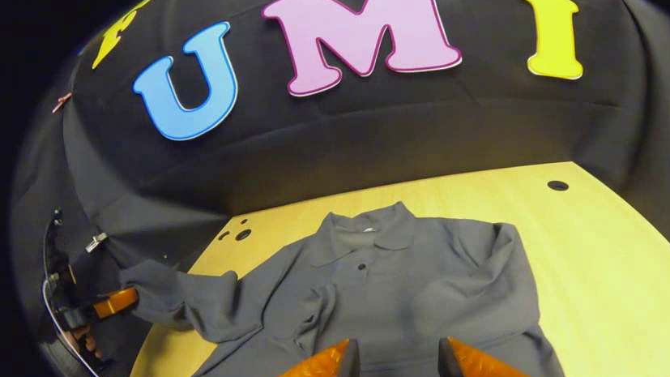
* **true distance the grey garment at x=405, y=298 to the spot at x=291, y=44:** 22.6 in.
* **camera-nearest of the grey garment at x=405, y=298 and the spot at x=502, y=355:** The spot at x=502, y=355.
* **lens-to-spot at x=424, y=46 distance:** 16.9 in.
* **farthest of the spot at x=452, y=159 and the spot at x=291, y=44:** The spot at x=452, y=159.
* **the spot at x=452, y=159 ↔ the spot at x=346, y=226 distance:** 12.8 in.
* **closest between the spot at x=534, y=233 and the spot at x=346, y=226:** The spot at x=534, y=233.
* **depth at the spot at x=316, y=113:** 22.3 in.
